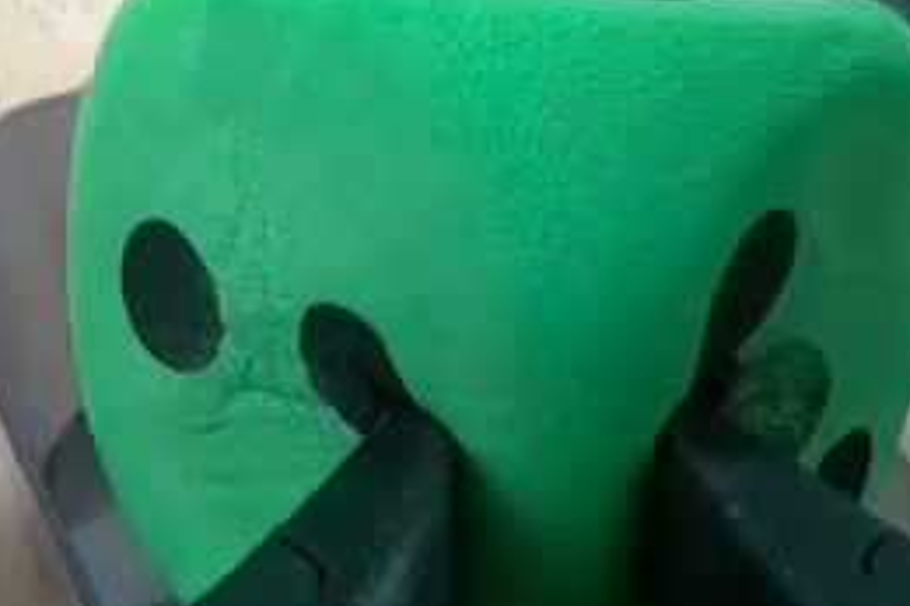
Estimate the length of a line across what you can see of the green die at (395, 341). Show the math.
Real span: about 9.2 cm
Opposite edges: (76, 295), (904, 416)
Span in the image = sqrt((904 - 76)^2 + (416 - 295)^2) = 837 px
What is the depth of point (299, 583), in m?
0.067
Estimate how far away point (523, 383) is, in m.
0.088
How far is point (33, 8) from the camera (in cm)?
28.8
